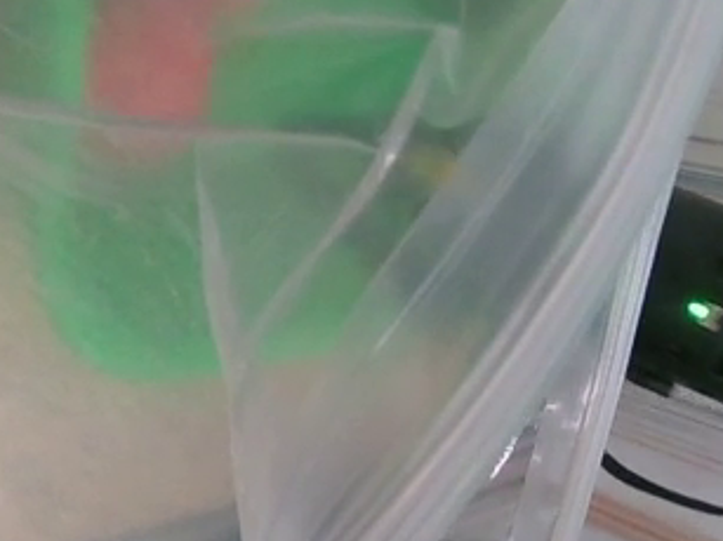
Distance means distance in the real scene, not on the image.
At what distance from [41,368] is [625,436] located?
0.607 m

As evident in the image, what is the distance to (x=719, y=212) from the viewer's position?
287 mm

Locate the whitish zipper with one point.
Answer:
(580,459)

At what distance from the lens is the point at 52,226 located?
33.4 cm

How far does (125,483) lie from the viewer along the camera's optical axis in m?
0.359

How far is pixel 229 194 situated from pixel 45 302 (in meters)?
0.081

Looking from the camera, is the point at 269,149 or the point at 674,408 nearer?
the point at 269,149

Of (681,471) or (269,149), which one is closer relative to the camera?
(269,149)

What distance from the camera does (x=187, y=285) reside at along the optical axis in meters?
0.350

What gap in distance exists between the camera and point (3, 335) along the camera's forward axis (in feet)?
1.096

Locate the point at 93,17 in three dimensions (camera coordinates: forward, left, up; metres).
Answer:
(0.331, 0.098, 0.092)

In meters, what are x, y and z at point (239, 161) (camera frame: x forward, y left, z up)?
(0.340, 0.046, 0.040)

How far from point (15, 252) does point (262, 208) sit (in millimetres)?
94

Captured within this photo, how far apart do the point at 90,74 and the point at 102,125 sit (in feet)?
0.062

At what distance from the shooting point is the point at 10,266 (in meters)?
0.330

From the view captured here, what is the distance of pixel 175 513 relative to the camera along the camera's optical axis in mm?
366

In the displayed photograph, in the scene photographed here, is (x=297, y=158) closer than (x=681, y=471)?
Yes

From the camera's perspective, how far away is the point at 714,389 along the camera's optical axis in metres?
0.291
